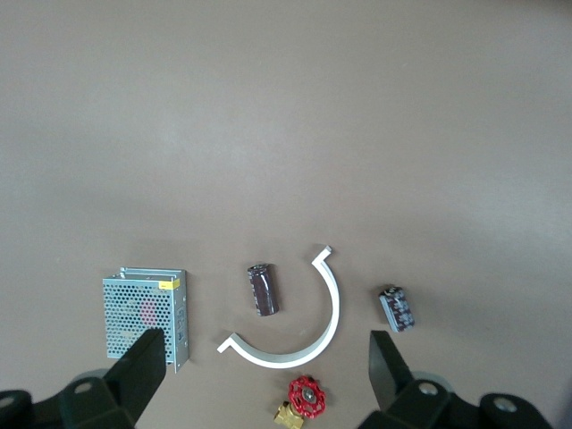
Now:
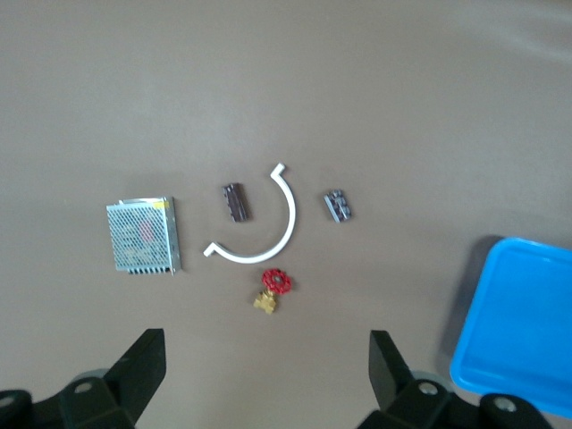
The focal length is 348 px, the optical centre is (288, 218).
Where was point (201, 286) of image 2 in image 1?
[211, 383]
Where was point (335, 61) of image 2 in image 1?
[411, 120]
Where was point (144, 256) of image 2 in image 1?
hidden
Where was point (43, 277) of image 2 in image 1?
[24, 346]
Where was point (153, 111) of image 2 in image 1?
[171, 163]
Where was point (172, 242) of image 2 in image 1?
[178, 330]
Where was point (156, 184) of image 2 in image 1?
[167, 252]
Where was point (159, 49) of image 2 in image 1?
[186, 88]
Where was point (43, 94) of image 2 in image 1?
[44, 131]
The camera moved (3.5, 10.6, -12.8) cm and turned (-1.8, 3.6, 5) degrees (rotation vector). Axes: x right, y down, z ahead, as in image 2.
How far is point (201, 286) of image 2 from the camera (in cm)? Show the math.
In image 1: (211, 383)
Lens distortion: small
With the camera's turn undone = (211, 383) rotated by (1.8, -3.6, -5) degrees = (203, 379)
Shift in y = 379 − 286 = 93 px
Pixels from centre = 379 − 218 = 161 px
Depth = (focal length × move down − pixels from centre × move ahead) / shift = (348 × 10.6 − 161 × (-12.8)) / 93 = (3688.8 − (-2060.8)) / 93 = 5749.6 / 93 = 61.8 cm
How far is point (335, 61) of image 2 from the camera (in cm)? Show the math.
In image 1: (411, 120)
Lens distortion: small
With the camera's turn undone = (411, 120) rotated by (1.8, -3.6, -5) degrees = (379, 101)
Shift in x = 379 − 335 = 44 px
Pixels from centre = 379 − 288 = 91 px
Depth = (focal length × move right − pixels from centre × move ahead) / shift = (348 × 3.5 − 91 × (-12.8)) / 44 = (1218 − (-1164.8)) / 44 = 2382.8 / 44 = 54.2 cm
